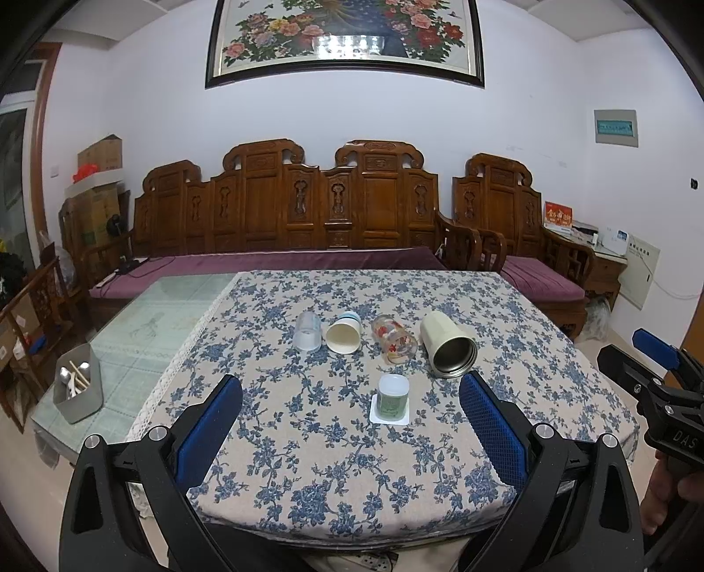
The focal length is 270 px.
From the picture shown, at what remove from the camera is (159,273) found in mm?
1236

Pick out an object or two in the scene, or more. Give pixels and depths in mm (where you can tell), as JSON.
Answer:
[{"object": "cream steel-lined tumbler", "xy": [448, 344]}, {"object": "floral tablecloth", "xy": [352, 484], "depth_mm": 293}, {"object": "glass tabletop", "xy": [145, 335]}, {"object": "white paper cup", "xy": [344, 333], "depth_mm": 530}, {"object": "small green cup", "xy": [393, 397], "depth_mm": 367}, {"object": "flower-printed glass", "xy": [394, 340]}]

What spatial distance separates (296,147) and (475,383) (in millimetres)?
1630

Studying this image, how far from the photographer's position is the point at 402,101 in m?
1.294

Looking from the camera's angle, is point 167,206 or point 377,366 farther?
point 167,206

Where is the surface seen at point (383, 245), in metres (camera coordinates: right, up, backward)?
(0.186, 0.311, -1.554)

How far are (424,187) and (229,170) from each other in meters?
1.195

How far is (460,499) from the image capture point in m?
0.260

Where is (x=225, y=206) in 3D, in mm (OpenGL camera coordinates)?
(-786, 576, -1480)

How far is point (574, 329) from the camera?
1145mm

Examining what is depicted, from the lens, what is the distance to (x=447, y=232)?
4.381 feet

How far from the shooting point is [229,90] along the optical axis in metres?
1.214

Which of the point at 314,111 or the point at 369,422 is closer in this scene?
the point at 369,422

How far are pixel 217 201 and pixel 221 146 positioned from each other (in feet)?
1.207

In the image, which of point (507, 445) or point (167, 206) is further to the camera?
point (167, 206)

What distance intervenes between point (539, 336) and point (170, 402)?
84.5cm

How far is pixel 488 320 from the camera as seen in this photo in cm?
65.5

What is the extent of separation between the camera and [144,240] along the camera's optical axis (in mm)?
1500
